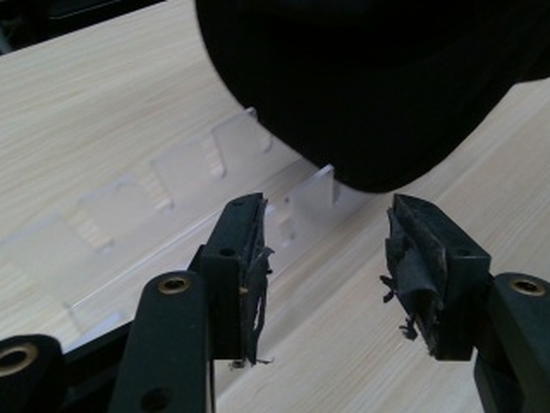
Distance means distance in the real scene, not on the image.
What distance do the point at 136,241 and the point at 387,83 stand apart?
0.163 m

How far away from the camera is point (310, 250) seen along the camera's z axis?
0.242 metres

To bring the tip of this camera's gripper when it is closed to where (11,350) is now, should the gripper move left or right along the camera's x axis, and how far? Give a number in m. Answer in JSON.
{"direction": "left", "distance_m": 0.057}

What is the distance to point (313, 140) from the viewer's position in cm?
19.2

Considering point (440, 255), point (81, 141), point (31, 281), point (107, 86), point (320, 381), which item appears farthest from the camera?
point (107, 86)

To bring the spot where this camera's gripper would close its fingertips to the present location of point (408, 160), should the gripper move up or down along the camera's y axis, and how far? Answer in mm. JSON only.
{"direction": "up", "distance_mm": 26}

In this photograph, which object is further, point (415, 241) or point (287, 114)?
point (287, 114)

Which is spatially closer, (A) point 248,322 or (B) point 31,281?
(A) point 248,322

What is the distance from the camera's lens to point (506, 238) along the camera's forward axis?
0.783ft

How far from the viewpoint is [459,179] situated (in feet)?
0.892

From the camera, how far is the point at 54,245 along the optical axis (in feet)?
0.610

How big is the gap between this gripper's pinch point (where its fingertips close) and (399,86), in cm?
7.1

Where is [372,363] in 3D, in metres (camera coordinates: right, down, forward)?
(0.052, 0.085, 0.198)

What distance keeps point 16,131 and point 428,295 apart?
361 mm

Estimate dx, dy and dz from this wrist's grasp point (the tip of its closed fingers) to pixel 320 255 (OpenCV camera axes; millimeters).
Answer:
(13, 24, 127)

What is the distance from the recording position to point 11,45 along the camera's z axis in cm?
139.9

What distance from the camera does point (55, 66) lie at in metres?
0.387

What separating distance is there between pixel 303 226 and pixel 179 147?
0.080 meters

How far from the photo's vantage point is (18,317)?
22.4 centimetres

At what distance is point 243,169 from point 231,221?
0.158 metres

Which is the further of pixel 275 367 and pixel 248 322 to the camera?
pixel 275 367

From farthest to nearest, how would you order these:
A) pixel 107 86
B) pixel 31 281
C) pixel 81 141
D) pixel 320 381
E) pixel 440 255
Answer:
pixel 107 86, pixel 81 141, pixel 31 281, pixel 320 381, pixel 440 255

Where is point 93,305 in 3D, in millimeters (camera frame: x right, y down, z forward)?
(-106, 58, 225)

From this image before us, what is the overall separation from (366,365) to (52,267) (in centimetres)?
17.0

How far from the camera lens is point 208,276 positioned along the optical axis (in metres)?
0.077

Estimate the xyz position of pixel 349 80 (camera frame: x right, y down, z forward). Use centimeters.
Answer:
(3.3, -5.5, 16.1)

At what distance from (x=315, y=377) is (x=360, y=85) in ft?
0.484
